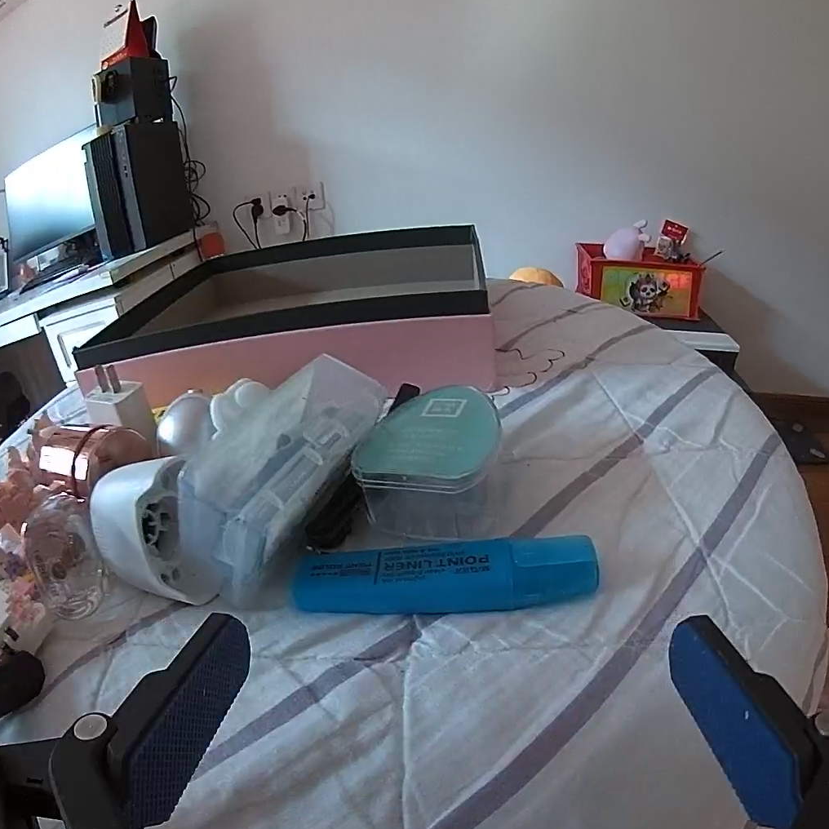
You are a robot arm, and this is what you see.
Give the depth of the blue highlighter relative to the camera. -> Its depth is about 15.9 cm.
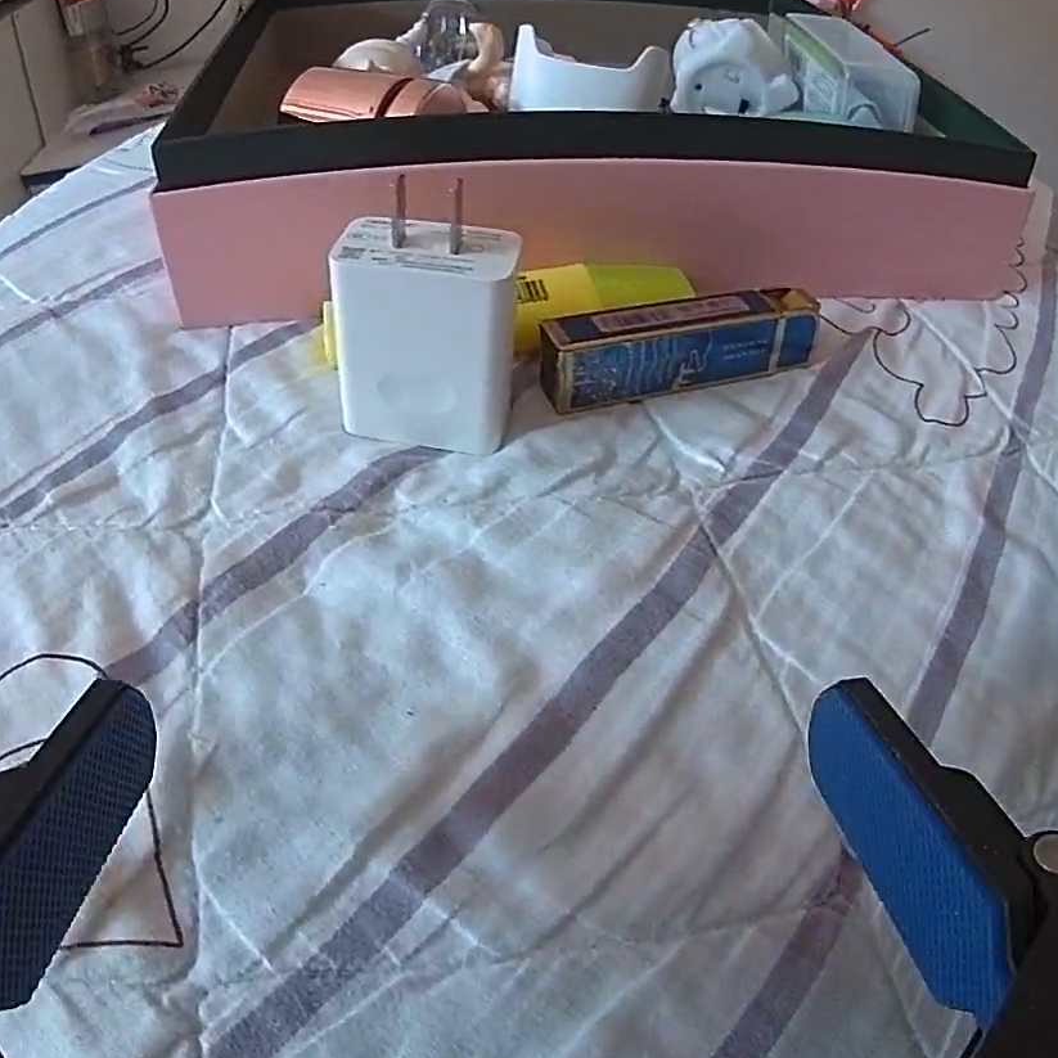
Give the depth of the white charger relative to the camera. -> Its depth is about 16.9 cm.
